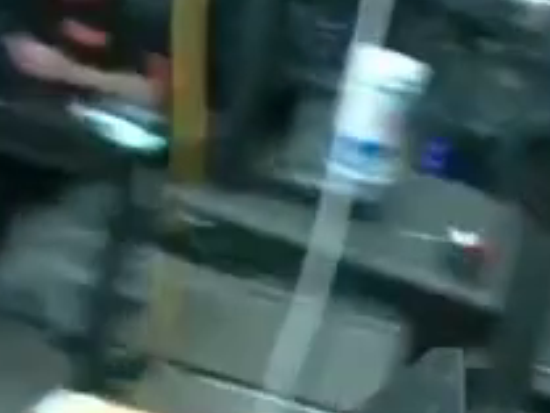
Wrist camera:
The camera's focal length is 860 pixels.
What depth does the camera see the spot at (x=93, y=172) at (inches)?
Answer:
Its depth is about 101.8 in.
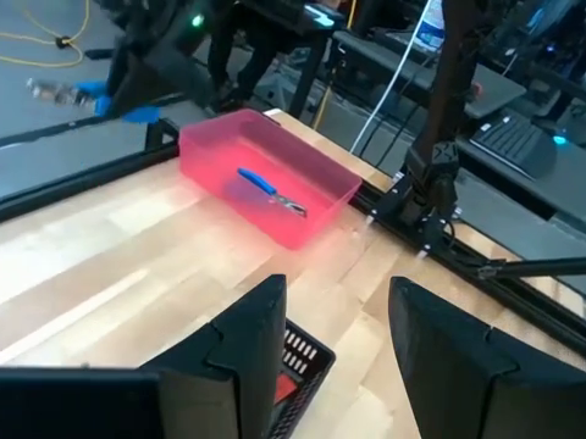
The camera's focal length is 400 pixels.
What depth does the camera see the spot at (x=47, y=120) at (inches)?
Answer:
Its depth is about 80.9 in.
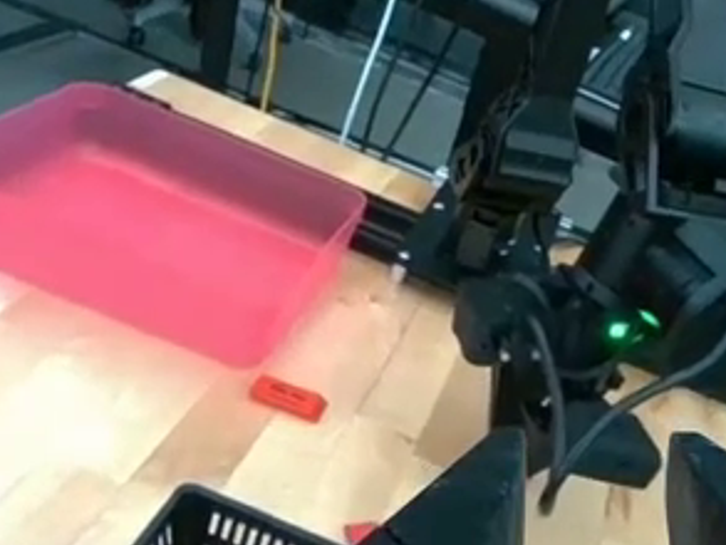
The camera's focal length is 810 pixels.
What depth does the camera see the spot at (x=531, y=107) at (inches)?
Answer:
Its depth is about 23.9 in.
